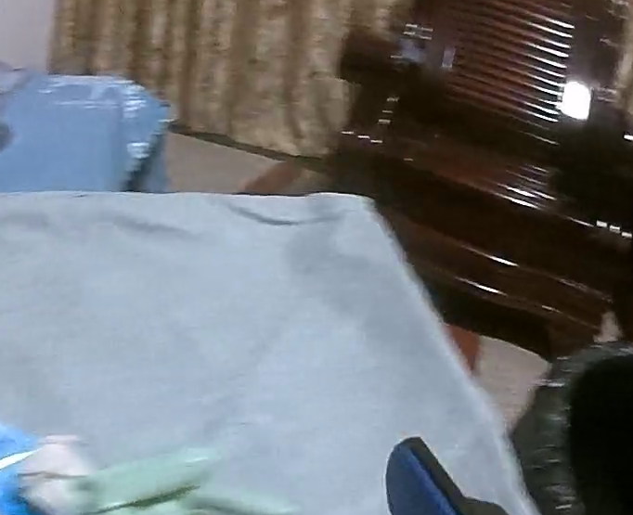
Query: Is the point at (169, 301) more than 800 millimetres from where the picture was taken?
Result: no
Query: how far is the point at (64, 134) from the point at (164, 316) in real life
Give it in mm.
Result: 431 millimetres
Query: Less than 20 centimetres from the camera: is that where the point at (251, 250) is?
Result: no
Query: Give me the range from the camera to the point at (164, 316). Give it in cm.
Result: 38.5 centimetres
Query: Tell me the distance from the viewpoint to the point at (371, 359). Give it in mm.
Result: 386 millimetres
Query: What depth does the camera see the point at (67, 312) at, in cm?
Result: 36.4 centimetres
